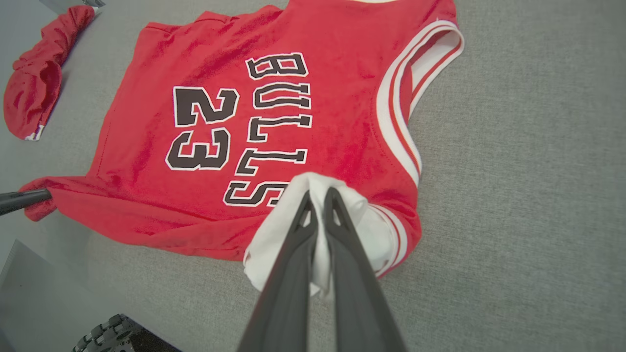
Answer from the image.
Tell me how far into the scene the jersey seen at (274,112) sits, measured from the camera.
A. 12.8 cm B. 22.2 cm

B. 22.2 cm

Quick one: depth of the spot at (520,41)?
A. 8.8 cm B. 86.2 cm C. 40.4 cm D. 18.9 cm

D. 18.9 cm

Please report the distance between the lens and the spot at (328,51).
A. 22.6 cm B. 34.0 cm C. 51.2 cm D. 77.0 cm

A. 22.6 cm

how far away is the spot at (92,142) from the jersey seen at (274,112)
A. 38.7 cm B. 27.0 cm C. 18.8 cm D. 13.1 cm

B. 27.0 cm

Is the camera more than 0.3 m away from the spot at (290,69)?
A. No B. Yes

A. No

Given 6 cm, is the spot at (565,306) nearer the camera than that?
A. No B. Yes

A. No

